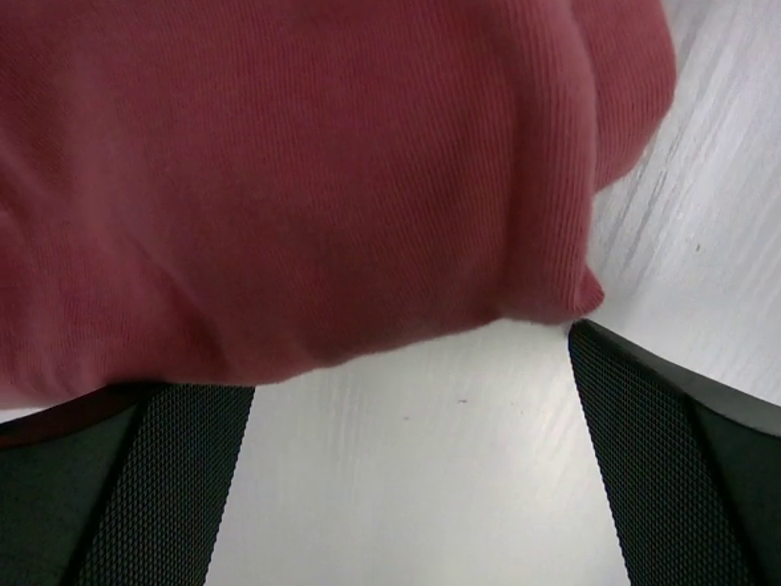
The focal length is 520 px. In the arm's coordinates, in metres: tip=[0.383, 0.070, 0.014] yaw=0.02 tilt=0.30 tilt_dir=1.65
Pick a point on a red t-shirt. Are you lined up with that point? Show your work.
Red t-shirt: at (287, 161)
Where the gripper would land: (414, 327)
Error right in the picture: about -0.025 m
Error up in the picture: about 0.059 m
Picture right, in the arm's axes = (cos(yaw), sin(yaw)) = (cos(0.02), sin(0.02)) = (1.000, 0.020)
Picture up, in the arm's axes = (-sin(yaw), cos(yaw)) = (-0.020, 1.000)
Move = error right * picture right + error up * picture up = -0.025 * (1.000, 0.020) + 0.059 * (-0.020, 1.000) = (-0.026, 0.058) m
Target = tip + move = (0.383, 0.070) + (-0.026, 0.058) = (0.357, 0.128) m
Distance to move = sqrt((-0.026)^2 + 0.058^2) = 0.064 m
Lined up (within 0.02 m)? 0.064 >= 0.02, so no
